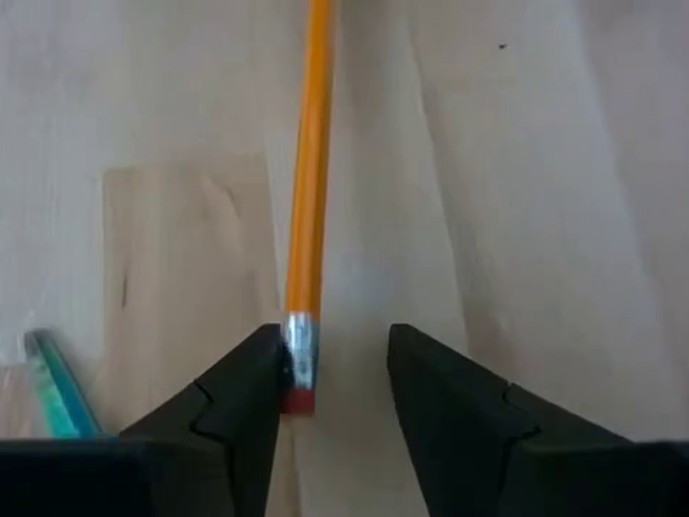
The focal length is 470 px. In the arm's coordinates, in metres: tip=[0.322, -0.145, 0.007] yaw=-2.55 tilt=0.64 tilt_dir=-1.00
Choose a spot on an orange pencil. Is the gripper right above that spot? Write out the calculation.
Orange pencil: pixel (309, 213)
Where the gripper would land: (337, 345)
Error right in the picture ≈ -0.007 m
Error up in the picture ≈ 0.027 m
Picture right, in the arm's axes = (cos(yaw), sin(yaw)) = (cos(-2.55), sin(-2.55)) = (-0.830, -0.558)
Picture up, in the arm's axes = (-sin(yaw), cos(yaw)) = (0.558, -0.830)
Move = error right × picture right + error up × picture up = -0.007 × (-0.830, -0.558) + 0.027 × (0.558, -0.830) = (0.021, -0.019) m
Goal = tip + move = (0.322, -0.145) + (0.021, -0.019) = (0.343, -0.164) m
Distance to move = √(0.021² + (-0.019)²) = 0.028 m
Lined up (within 0.02 m)? 0.028 ≥ 0.02, so no
